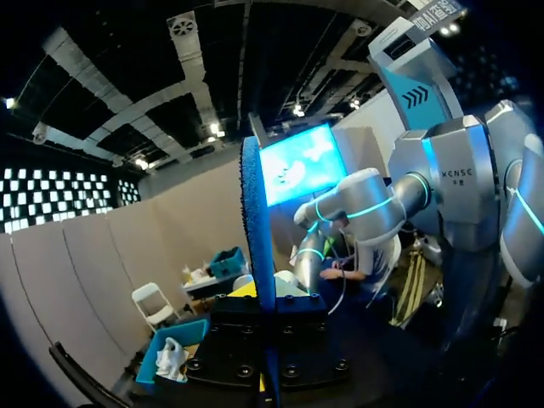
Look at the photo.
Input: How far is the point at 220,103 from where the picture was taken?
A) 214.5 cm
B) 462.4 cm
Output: B)
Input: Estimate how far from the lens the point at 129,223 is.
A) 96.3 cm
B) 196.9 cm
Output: B)
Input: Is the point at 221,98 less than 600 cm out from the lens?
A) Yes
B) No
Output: A)
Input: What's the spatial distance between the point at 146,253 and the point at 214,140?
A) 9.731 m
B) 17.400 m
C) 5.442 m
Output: C)
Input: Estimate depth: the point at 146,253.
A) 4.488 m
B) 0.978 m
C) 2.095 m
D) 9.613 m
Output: C)
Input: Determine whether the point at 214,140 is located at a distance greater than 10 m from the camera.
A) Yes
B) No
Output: B)
